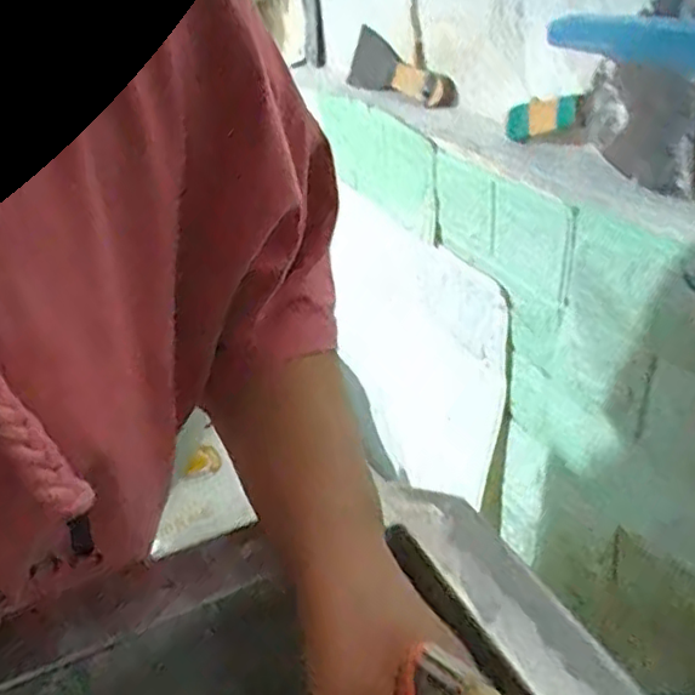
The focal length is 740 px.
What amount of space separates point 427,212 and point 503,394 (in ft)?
0.668

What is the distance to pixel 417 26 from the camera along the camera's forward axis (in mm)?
824

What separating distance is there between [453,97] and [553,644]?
620 mm

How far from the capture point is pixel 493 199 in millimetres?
654

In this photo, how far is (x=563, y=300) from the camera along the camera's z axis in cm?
59.0

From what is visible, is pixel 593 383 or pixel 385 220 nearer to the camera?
pixel 593 383

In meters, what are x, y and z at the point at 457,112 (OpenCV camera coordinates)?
(0.114, -0.243, 0.761)

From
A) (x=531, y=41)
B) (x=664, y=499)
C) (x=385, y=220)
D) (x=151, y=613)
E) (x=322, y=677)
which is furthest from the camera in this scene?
(x=385, y=220)

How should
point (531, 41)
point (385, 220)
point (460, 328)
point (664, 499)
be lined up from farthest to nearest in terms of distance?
point (385, 220) → point (460, 328) → point (531, 41) → point (664, 499)

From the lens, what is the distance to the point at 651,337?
1.739 ft

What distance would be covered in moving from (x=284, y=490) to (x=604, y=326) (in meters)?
0.305

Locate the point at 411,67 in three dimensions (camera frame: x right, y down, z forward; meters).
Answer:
(0.073, -0.317, 0.834)

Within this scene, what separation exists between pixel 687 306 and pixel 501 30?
0.367 metres

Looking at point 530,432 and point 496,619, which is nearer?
point 496,619

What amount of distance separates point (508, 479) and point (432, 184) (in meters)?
0.305

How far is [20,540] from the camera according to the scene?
290mm

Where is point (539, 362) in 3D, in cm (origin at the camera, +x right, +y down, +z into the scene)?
(16.9, 1.3, 65.0)

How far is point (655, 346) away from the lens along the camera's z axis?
530mm

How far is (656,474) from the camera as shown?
0.531 meters

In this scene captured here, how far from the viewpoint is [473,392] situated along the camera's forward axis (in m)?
0.763

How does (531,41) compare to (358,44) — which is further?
(358,44)

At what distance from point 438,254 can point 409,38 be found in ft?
0.879

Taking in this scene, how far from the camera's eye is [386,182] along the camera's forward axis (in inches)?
32.74
